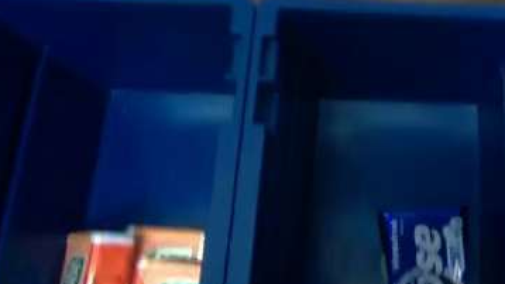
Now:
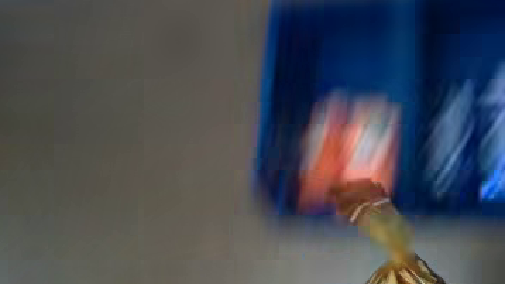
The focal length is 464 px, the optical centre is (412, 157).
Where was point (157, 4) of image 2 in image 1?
out of view
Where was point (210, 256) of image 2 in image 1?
out of view
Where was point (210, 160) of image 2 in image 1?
out of view
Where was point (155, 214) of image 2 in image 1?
out of view
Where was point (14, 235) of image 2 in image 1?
out of view
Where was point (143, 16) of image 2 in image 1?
out of view
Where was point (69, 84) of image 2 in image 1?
out of view
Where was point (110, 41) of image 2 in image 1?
out of view
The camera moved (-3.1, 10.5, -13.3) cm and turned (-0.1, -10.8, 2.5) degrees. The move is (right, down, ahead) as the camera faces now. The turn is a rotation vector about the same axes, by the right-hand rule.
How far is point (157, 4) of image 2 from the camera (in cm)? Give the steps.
Match in image 1: out of view, so can't triangulate
Depth ≈ 40.8 cm
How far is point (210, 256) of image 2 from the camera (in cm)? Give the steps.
Match in image 1: out of view, so can't triangulate
Depth ≈ 34.6 cm
